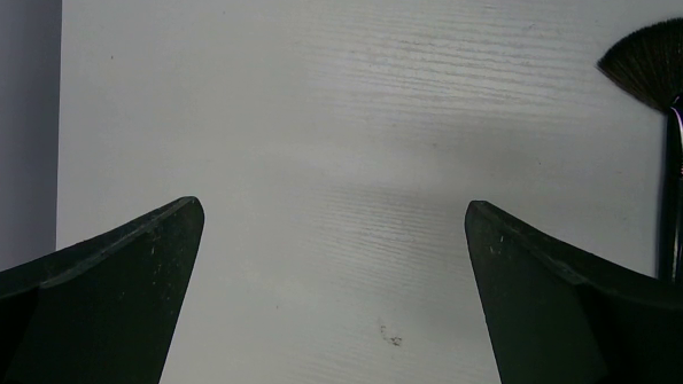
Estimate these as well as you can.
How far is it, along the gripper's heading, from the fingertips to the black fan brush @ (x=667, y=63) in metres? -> 0.102m
